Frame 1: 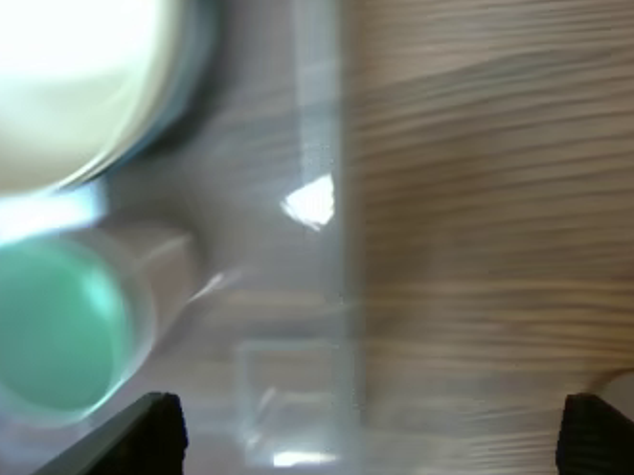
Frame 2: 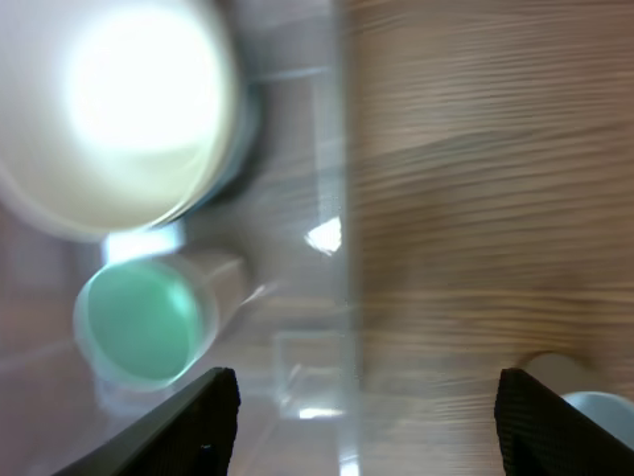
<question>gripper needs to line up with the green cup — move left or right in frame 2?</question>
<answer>left</answer>
